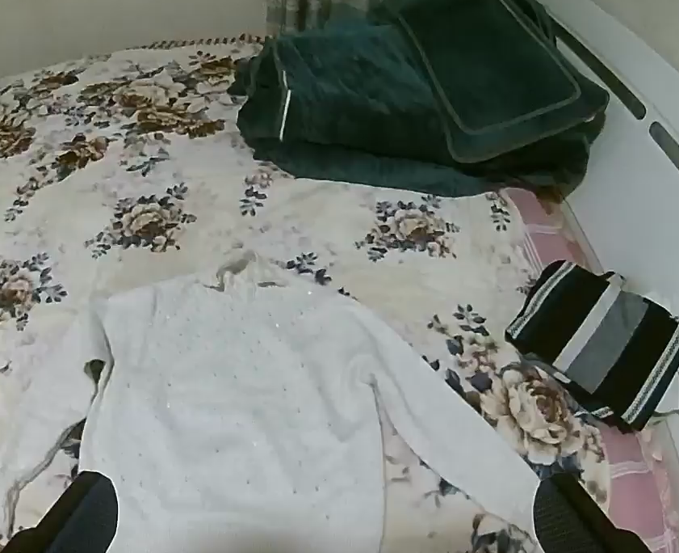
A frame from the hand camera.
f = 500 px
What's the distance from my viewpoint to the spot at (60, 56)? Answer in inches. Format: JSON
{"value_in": 67.2}
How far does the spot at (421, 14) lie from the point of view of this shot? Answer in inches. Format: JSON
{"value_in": 47.5}
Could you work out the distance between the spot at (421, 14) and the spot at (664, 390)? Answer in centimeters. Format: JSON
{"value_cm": 108.6}
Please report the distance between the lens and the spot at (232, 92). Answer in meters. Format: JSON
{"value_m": 1.336}
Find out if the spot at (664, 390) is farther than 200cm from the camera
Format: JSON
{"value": false}
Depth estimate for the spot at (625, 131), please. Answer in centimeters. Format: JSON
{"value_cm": 103.4}
